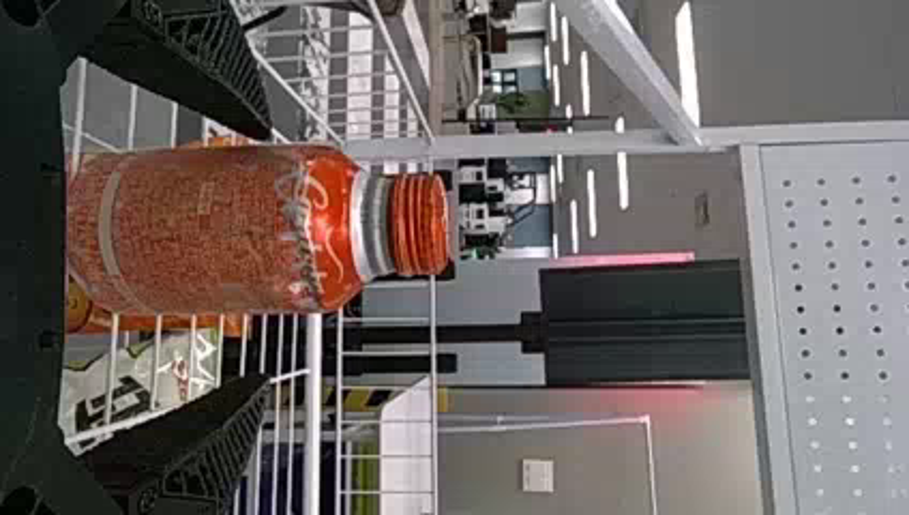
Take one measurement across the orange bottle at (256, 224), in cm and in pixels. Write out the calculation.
True size: about 6.0 cm
Opposite edges: (255, 146), (258, 309)
Size in pixels = sqrt((258 - 255)^2 + (309 - 146)^2) = 163 px
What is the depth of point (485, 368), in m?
2.013
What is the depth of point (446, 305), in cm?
207.3
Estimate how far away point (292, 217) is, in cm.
15.2
